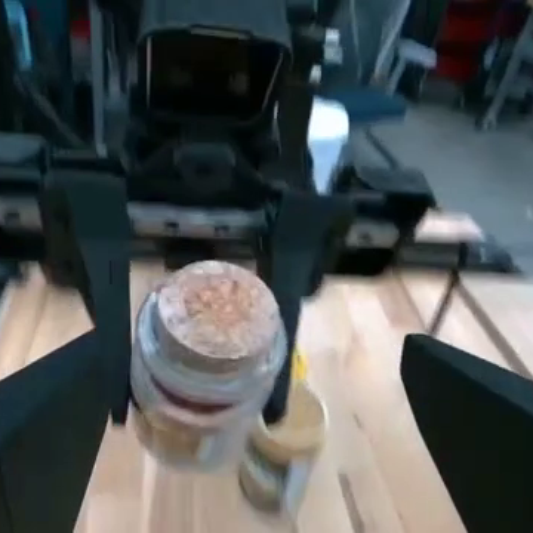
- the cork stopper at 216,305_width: 3 cm.
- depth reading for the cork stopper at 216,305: 12 cm.
